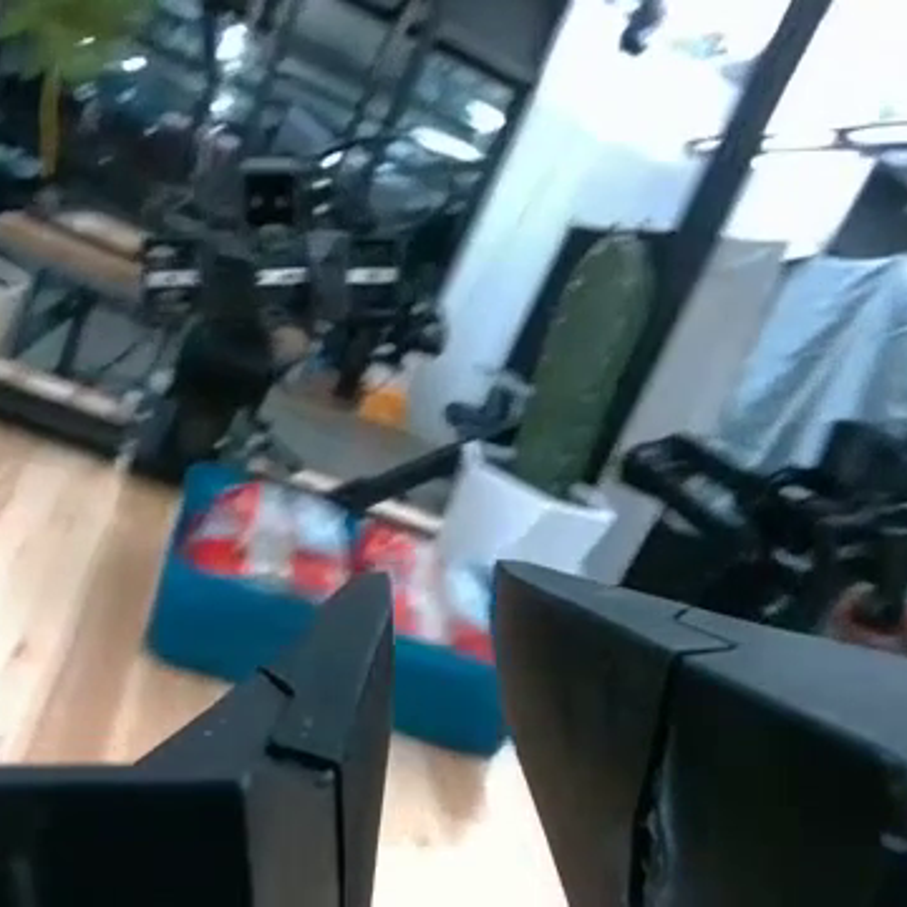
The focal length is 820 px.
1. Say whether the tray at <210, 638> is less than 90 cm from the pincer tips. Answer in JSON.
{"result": true}
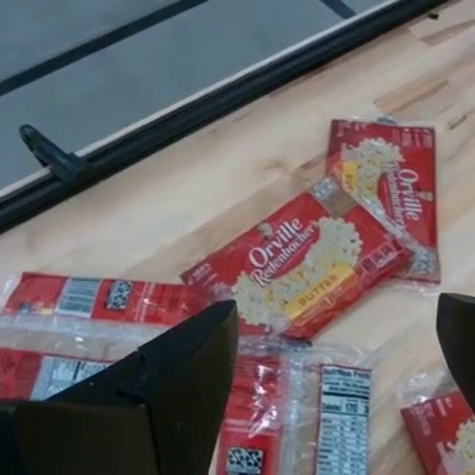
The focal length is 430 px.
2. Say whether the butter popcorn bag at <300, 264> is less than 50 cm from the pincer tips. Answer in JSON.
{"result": true}
